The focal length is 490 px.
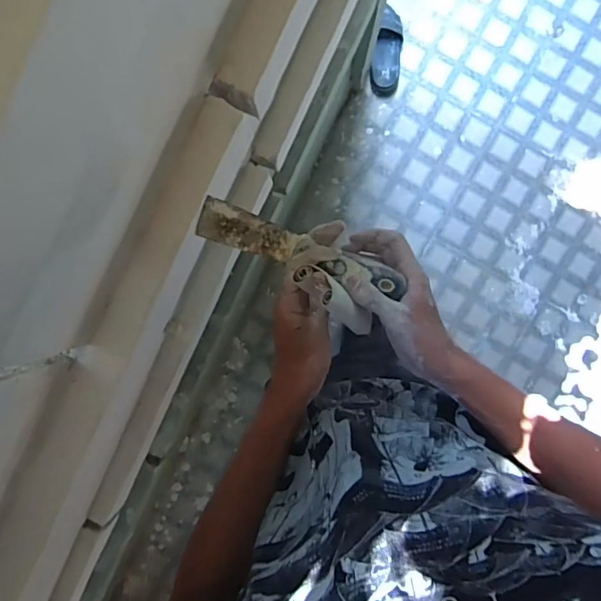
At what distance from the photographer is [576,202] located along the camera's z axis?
152.7 cm

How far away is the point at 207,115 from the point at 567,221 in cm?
138.6

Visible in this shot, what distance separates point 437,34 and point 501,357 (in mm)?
1017

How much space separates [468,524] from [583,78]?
162.5cm

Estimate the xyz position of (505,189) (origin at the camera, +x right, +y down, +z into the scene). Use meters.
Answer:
(0.631, -0.342, 1.515)

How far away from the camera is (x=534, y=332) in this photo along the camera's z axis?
1.526m

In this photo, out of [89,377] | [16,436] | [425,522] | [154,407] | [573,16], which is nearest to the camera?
[425,522]

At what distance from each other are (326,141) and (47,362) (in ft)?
4.123

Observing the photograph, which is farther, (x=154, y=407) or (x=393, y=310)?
(x=154, y=407)

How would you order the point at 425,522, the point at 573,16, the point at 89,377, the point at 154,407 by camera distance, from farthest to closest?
the point at 573,16 > the point at 154,407 > the point at 89,377 > the point at 425,522

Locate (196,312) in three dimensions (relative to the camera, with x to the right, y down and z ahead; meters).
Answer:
(-0.158, 0.019, 0.747)

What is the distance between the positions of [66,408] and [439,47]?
1.514 metres

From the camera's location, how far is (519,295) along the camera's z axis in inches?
59.92

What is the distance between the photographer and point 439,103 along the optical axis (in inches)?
59.91

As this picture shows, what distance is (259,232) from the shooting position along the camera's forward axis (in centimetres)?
44.2

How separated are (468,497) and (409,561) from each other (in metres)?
0.067

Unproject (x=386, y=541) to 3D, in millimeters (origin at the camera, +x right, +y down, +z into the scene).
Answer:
(52, 147, 299)

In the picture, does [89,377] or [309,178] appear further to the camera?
[309,178]

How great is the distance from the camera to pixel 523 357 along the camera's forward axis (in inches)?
57.74

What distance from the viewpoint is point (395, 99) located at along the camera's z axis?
1.520m

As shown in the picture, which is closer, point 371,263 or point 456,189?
point 371,263

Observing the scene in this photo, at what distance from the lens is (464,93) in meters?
1.516

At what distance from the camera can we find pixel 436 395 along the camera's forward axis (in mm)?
520
